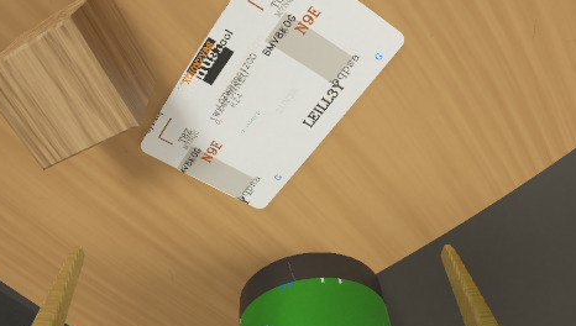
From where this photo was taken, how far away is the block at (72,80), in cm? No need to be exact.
~12 centimeters.
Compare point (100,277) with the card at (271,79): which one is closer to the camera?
The card at (271,79).
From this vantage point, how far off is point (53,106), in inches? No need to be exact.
~5 inches.
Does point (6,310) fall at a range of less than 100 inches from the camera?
Yep.
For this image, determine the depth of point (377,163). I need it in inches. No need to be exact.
~7 inches.
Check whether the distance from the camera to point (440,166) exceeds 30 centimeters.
Nope.
